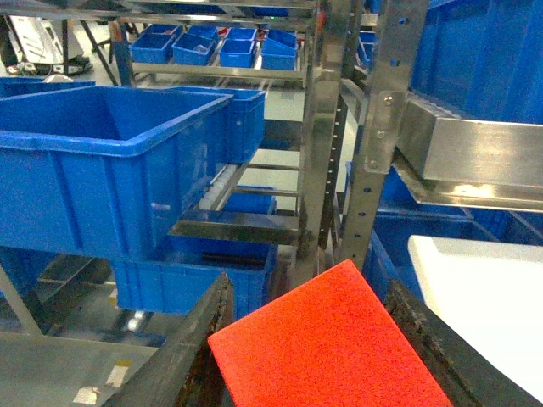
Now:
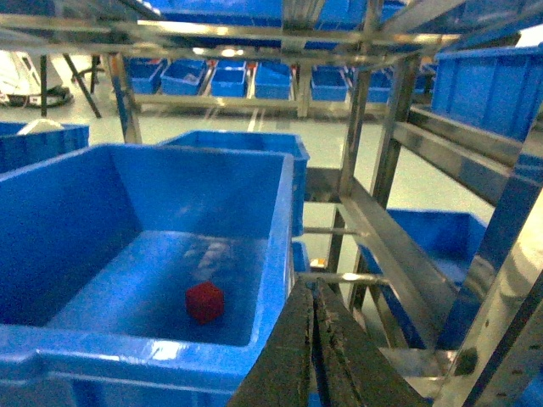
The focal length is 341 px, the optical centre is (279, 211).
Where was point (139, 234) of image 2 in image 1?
hidden
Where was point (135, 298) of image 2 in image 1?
hidden
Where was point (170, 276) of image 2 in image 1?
hidden
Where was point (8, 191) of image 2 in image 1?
[27, 105]
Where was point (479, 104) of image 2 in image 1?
hidden
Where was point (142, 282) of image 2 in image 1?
hidden
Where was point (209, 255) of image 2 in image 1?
hidden
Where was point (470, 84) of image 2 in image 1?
hidden
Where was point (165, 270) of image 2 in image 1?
hidden
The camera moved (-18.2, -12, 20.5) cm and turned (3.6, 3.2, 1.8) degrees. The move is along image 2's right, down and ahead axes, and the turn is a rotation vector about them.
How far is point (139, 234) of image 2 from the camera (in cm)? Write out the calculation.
Match in image 1: hidden, so can't triangulate
Depth by eye ≈ 65.0 cm
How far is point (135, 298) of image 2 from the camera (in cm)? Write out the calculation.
Match in image 1: hidden, so can't triangulate
Depth by eye ≈ 47.5 cm
